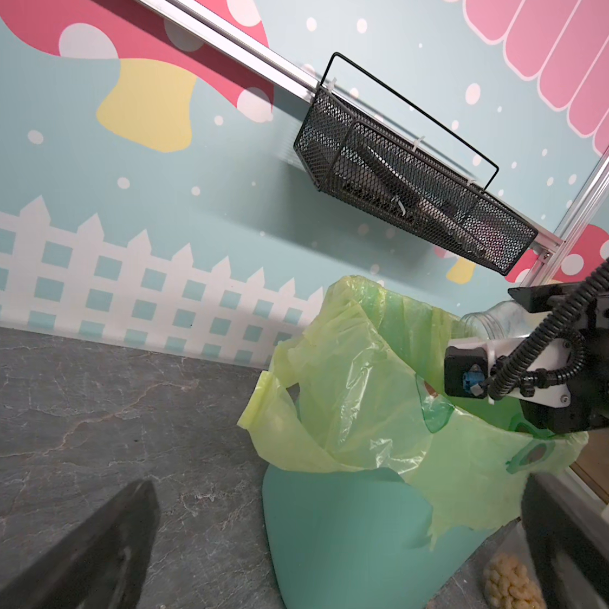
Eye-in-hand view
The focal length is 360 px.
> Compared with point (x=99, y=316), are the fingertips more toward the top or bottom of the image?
Bottom
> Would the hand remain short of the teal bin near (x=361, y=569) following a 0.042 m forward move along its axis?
Yes
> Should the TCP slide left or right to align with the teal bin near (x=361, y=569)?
Right
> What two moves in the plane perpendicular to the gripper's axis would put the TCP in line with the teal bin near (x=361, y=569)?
Right by 0.021 m, down by 0.227 m
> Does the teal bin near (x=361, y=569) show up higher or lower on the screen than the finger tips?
Lower
